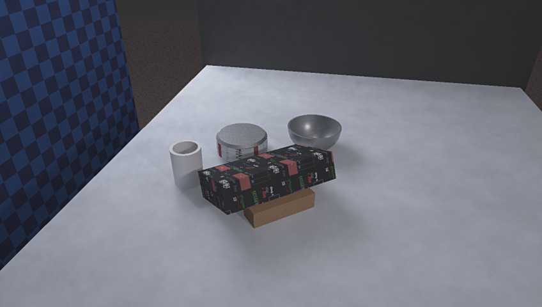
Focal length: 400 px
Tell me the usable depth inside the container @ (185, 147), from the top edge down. 2.2in
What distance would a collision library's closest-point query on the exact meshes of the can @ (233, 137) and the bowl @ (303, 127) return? 1.4in
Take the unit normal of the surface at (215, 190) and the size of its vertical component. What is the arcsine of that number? 0 degrees
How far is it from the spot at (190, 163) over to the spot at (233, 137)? 4.2in
